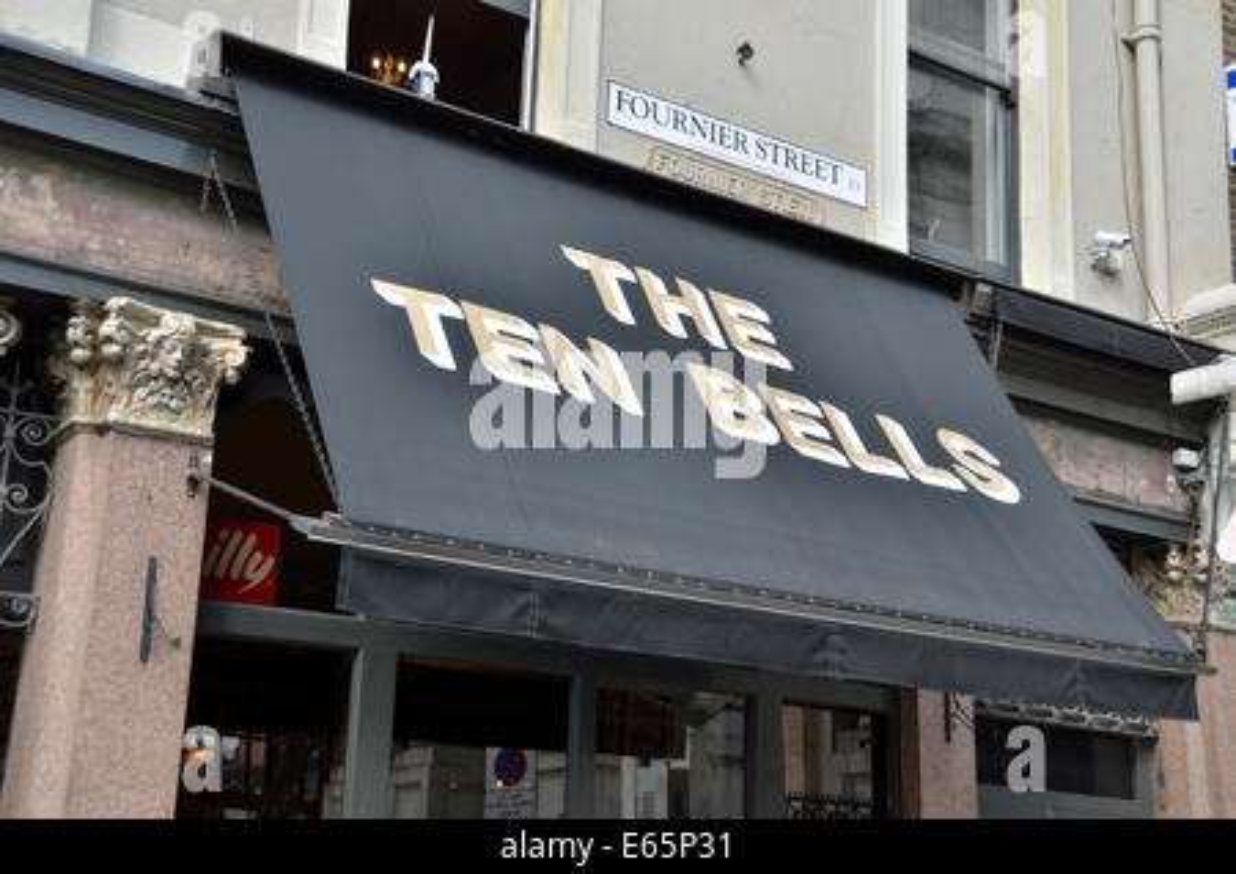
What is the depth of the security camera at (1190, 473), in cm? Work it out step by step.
Edge pixels: (1187, 447), (1187, 493)
Physical size ≈ 31.9 cm
Apparent size = 493 - 447 = 46 px
Focal length ≈ 1530 px
Depth = focal length * physical size / apparent size = 1530 * 31.9 / 46 = 1061.0 cm
